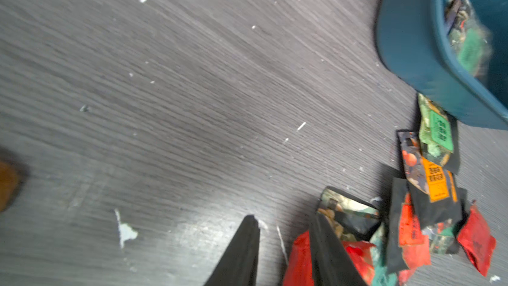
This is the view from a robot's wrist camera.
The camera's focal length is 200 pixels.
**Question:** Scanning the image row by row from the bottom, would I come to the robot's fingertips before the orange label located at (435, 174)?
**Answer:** Yes.

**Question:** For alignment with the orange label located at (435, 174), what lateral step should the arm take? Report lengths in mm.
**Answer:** Right: 169 mm.

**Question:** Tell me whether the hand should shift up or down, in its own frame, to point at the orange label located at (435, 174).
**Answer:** Down.

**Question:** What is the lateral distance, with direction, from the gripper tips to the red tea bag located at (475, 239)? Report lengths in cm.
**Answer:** Right: 26 cm.

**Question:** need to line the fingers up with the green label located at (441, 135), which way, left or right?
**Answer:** Right.

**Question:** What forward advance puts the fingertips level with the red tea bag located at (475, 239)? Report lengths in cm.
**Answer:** 10 cm.

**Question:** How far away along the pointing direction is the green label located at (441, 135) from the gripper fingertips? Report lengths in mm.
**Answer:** 139 mm.

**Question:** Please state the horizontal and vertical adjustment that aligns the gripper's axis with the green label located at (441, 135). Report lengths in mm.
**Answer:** Right: 191 mm and down: 40 mm.

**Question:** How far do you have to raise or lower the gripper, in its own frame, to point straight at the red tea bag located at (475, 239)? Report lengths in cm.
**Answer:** Down: 17 cm.

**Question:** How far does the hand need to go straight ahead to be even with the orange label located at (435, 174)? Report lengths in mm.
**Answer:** 105 mm.

